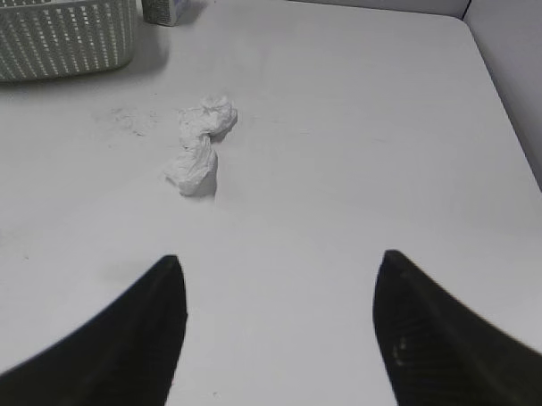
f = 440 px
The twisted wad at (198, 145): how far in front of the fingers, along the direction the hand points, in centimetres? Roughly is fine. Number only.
31

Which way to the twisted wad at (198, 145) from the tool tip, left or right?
left

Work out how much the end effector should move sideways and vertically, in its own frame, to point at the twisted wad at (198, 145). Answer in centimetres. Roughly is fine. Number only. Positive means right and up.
[-8, -6]

